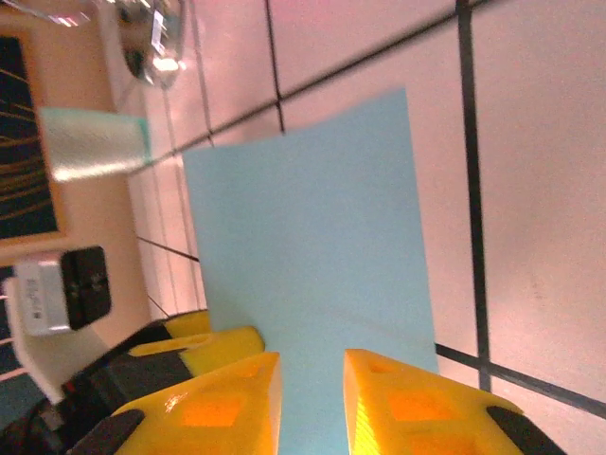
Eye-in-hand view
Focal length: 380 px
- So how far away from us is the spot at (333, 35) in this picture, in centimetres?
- Around 14.1 cm.
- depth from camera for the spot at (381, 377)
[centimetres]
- Close to 7.3 cm.
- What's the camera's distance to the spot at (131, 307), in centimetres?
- About 66.1 cm from the camera.
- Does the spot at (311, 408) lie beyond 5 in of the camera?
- Yes.
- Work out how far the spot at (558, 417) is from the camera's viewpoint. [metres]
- It's about 0.096 m away.
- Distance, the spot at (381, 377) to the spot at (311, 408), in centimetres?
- Around 15.2 cm.
